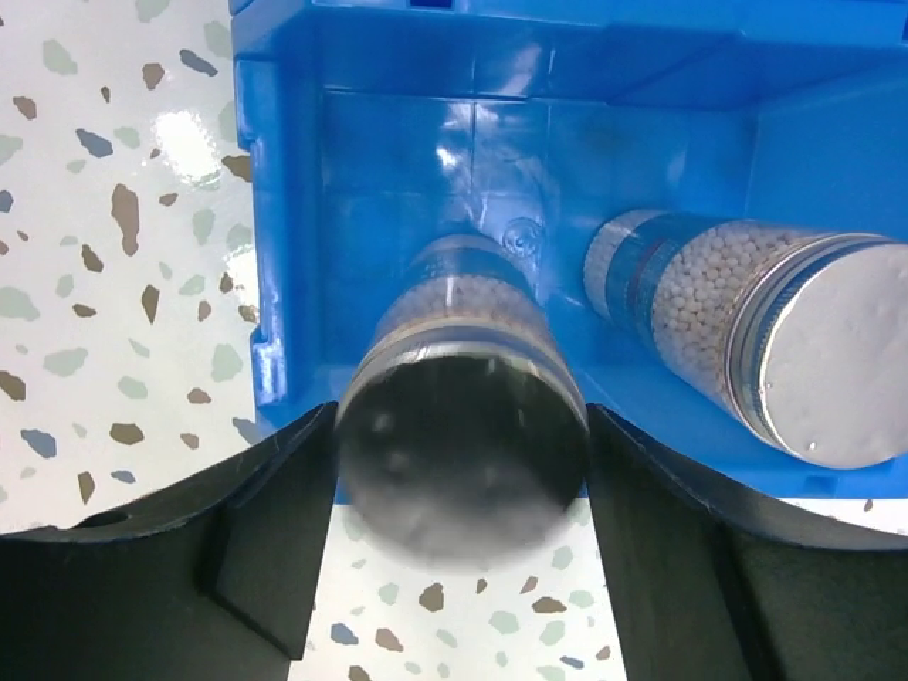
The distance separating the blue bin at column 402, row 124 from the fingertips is 15.6 centimetres.
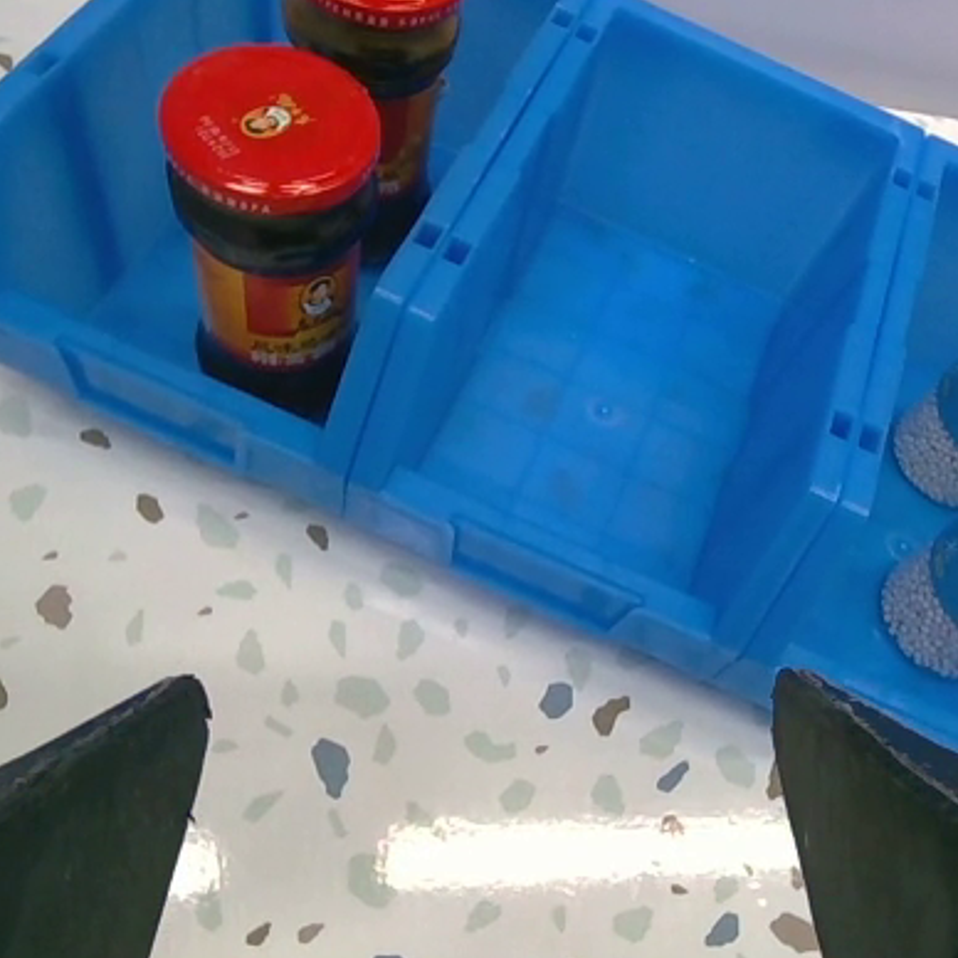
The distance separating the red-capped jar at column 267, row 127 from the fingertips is 21.7 centimetres.
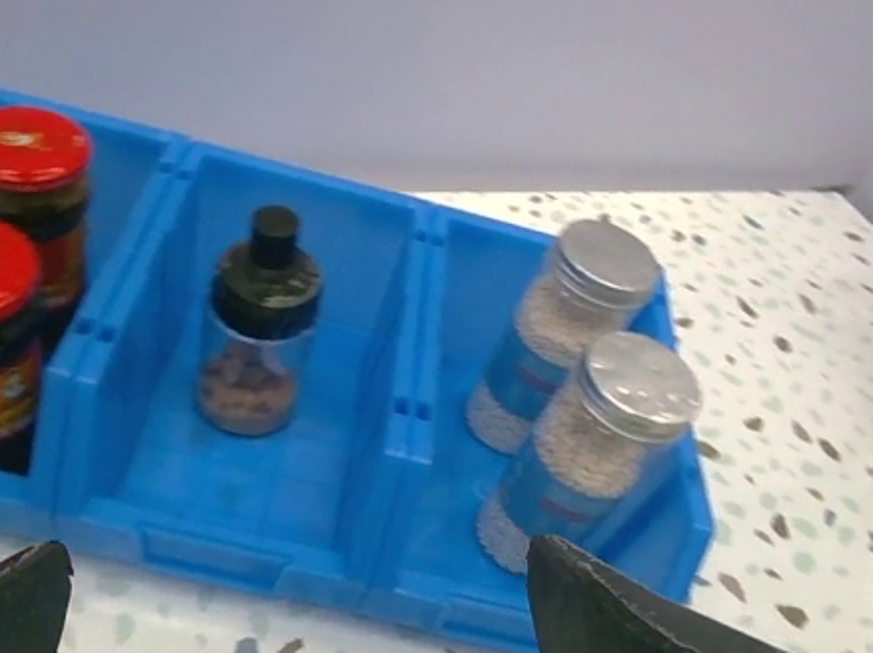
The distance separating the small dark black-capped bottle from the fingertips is 26.5 centimetres.
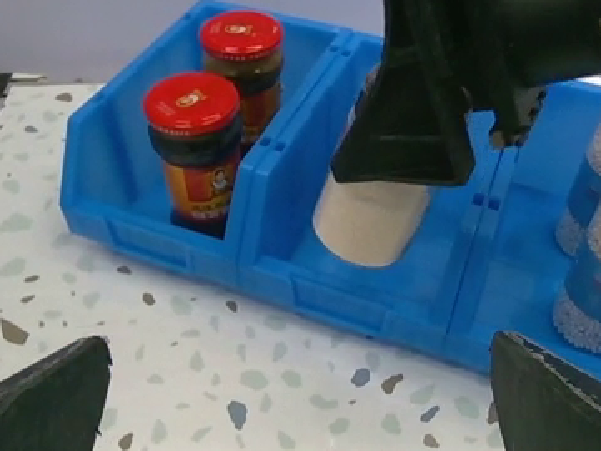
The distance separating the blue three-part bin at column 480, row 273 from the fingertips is 28.0 centimetres.
